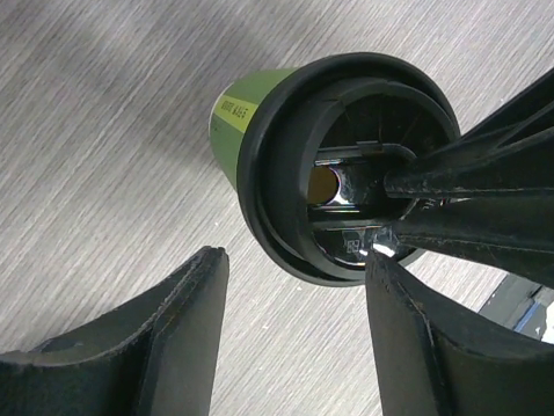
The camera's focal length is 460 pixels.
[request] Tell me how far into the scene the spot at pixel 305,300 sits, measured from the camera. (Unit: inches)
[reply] Maybe 12.5 in.
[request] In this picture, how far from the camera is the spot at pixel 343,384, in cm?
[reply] Its depth is about 35.8 cm.
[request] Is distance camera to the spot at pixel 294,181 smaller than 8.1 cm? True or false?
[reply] false
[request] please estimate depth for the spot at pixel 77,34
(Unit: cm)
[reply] About 21.6 cm from the camera.
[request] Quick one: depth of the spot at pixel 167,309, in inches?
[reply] Maybe 3.7 in.
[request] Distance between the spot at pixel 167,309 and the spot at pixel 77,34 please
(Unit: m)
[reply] ~0.174 m
